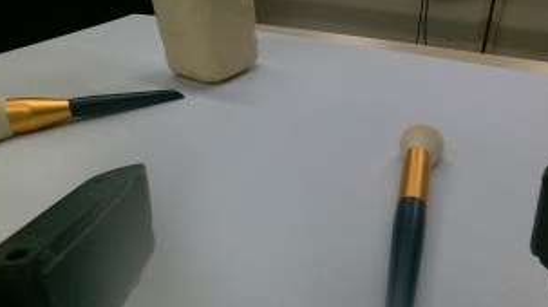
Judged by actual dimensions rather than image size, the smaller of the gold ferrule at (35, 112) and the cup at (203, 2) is the gold ferrule.
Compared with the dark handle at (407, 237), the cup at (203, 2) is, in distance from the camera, farther.
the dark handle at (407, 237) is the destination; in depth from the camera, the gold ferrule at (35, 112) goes closer
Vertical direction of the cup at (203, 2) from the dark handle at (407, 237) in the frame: up
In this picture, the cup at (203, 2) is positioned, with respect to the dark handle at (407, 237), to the left.
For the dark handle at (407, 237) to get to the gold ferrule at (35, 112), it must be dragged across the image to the left.
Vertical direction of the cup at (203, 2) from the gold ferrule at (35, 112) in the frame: up
